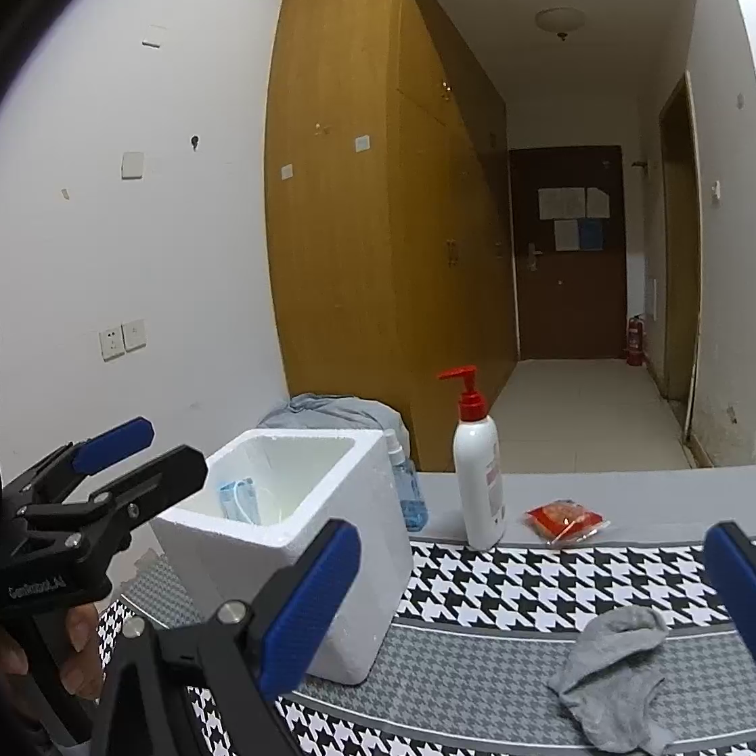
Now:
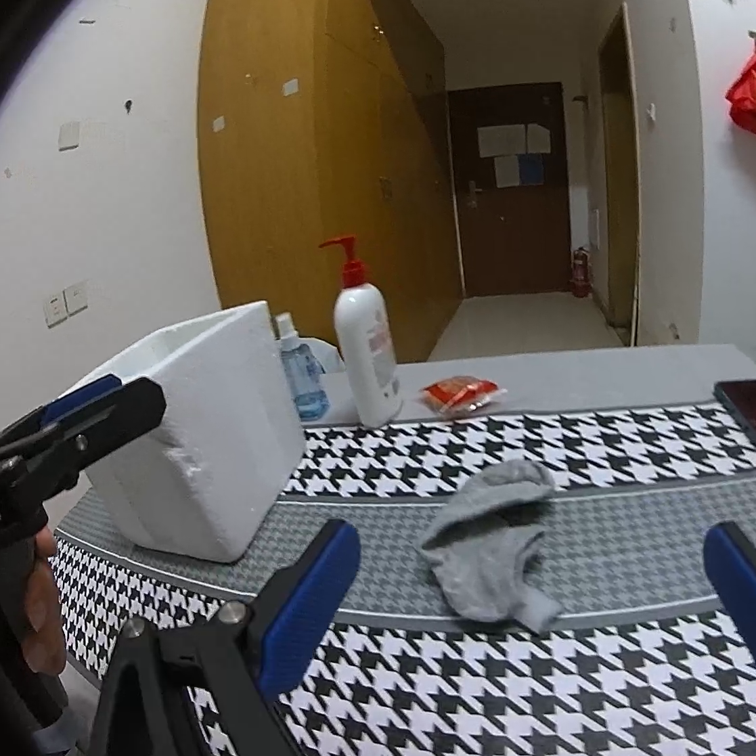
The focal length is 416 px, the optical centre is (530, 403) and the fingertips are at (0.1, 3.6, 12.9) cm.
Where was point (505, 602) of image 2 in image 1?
[636, 738]
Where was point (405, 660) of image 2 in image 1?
out of view
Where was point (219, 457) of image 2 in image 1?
[350, 598]
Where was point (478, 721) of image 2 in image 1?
out of view
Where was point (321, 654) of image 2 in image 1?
out of view
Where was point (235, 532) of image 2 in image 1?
[361, 662]
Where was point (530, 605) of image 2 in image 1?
[653, 738]
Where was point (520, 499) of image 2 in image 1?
[643, 648]
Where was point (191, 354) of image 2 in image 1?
[326, 504]
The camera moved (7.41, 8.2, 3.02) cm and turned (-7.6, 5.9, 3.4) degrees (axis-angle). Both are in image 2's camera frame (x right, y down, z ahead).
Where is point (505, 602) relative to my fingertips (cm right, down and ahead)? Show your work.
Same point in image 1: (636, 738)
Lens distortion: too large to triangulate
Depth by eye ≈ 21.1 cm
Right of the camera ≈ -1.4 cm
Down from the camera ≈ 11.0 cm
Offset = (right, down, depth) − fingertips = (-1.4, 11.0, 21.1) − (0.1, 3.6, 12.9) = (-1.5, 7.4, 8.2) cm
Between the fingers? no
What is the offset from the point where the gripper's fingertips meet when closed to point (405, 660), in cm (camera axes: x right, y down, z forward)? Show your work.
Same point in image 1: out of view, so can't triangulate
Depth by eye ≈ 19.4 cm
Right of the camera ≈ -7.1 cm
Down from the camera ≈ 14.4 cm
Offset = (right, down, depth) − fingertips = (-7.1, 14.4, 19.4) − (0.1, 3.6, 12.9) = (-7.2, 10.8, 6.5) cm
Between the fingers? no
